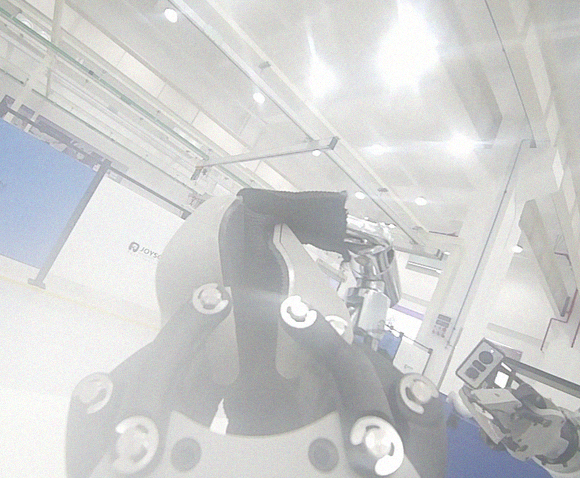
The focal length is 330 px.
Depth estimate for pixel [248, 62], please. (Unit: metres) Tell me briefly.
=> The distance between the lens and pixel [248, 62] is 4.39 m.
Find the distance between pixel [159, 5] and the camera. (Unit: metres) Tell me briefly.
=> In camera coordinates, pixel [159, 5] has a depth of 4.24 m.
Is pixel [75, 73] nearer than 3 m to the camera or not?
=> no
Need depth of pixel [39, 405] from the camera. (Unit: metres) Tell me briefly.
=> Relative to the camera, pixel [39, 405] sits at a depth of 0.40 m.
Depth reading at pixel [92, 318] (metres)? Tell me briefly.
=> Pixel [92, 318] sits 2.50 m from the camera.
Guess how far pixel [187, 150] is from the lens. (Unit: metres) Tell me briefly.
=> Relative to the camera, pixel [187, 150] sits at a depth of 6.82 m.
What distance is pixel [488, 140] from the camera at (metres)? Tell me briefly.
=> The range from the camera to pixel [488, 140] is 4.70 m.
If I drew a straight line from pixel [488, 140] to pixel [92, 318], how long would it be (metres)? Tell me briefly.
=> distance from pixel [488, 140] to pixel [92, 318] is roughly 5.31 m
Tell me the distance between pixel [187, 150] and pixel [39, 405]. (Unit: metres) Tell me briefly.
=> Pixel [187, 150] and pixel [39, 405] are 7.03 m apart.
